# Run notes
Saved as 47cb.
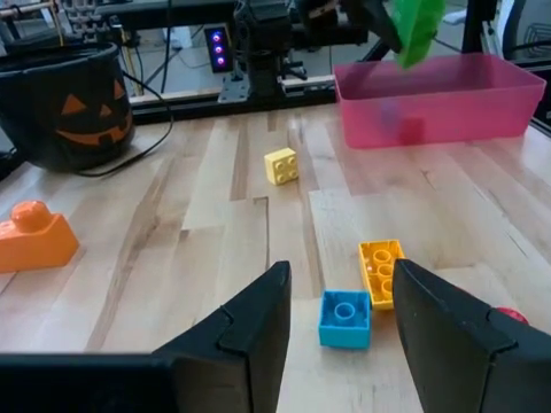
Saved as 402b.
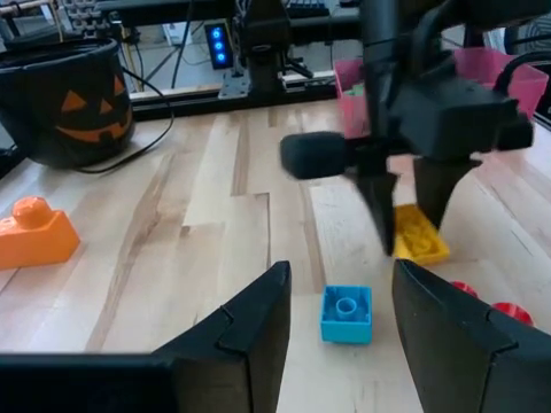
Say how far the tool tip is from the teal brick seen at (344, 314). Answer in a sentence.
Right now, the teal brick seen at (344, 314) is 5.2 inches from the gripper tips.

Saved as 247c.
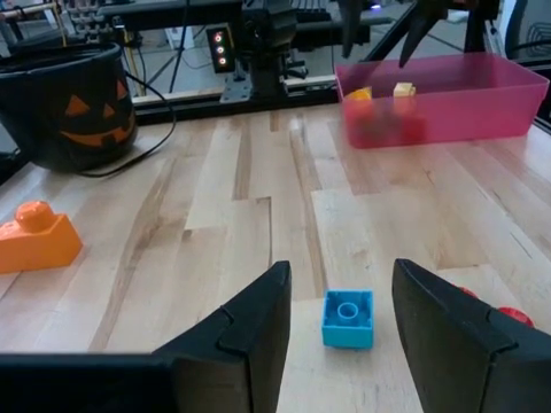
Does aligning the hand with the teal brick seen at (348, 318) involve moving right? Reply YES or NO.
YES

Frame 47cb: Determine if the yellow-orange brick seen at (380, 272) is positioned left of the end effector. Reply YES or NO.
NO

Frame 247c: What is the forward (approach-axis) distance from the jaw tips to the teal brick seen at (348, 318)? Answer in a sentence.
Counting only the direction the gripper points, the teal brick seen at (348, 318) is ahead of the jaw tips by 4.0 inches.

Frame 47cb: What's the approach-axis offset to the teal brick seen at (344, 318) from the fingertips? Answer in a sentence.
Moving straight along its axis, the tool tip reaches the level of the teal brick seen at (344, 318) after 4.0 inches.

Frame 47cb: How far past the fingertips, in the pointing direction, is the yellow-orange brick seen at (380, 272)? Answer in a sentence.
For the fingertips to be even with the yellow-orange brick seen at (380, 272), the arm must advance 5.5 inches.

